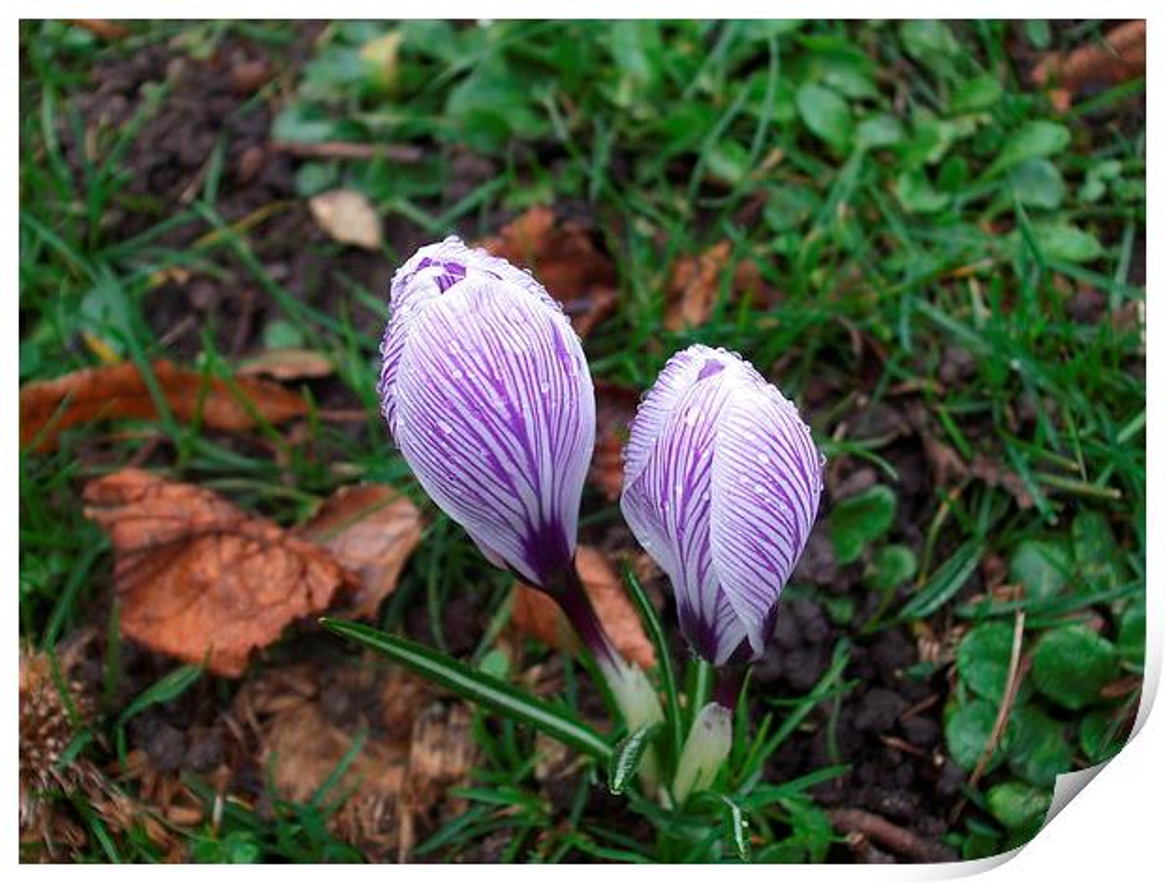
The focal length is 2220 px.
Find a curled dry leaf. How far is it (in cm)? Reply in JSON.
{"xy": [138, 399], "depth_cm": 40.2}
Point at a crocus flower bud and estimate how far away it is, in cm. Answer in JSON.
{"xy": [489, 402], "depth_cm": 28.4}
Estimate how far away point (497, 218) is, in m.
0.42
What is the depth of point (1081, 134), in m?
0.42
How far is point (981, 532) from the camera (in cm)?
37.4
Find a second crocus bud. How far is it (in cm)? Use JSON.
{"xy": [720, 496], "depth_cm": 28.2}
